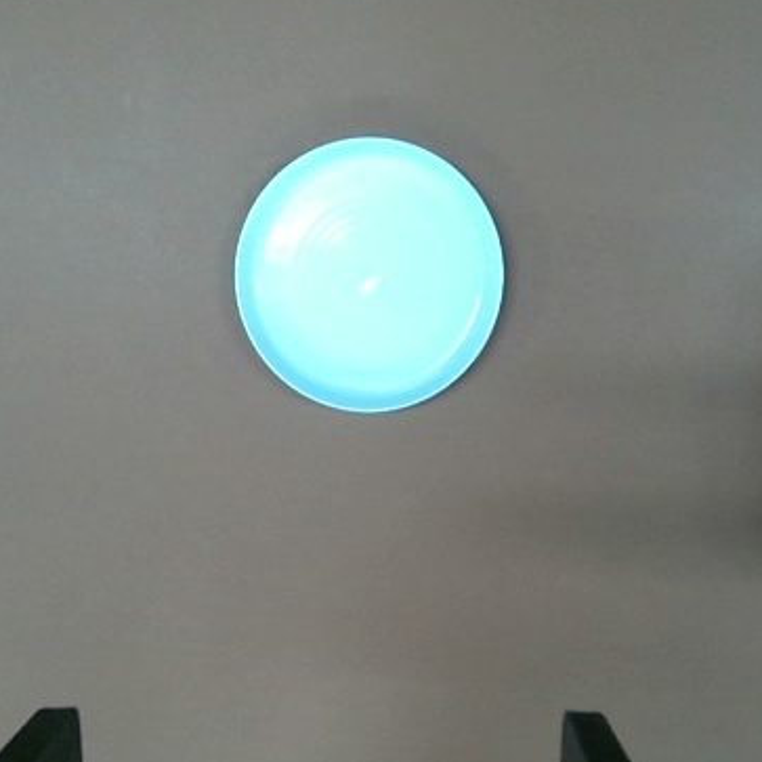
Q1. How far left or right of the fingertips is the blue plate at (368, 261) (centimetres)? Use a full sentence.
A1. To line the gripper up with the blue plate, it needs to move 0.7 centimetres to the right.

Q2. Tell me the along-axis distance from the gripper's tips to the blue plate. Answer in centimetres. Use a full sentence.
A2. The forward distance from the fingertips along the approach axis to the blue plate is 41.8 centimetres.

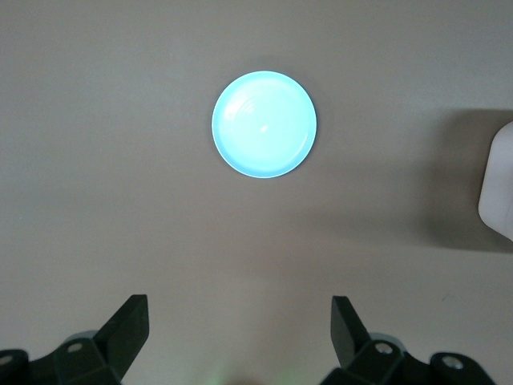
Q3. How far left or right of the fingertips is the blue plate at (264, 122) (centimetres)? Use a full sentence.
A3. To line the gripper up with the blue plate, it needs to move 2.0 centimetres to the right.

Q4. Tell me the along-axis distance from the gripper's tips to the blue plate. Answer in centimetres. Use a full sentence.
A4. The forward distance from the fingertips along the approach axis to the blue plate is 41.0 centimetres.

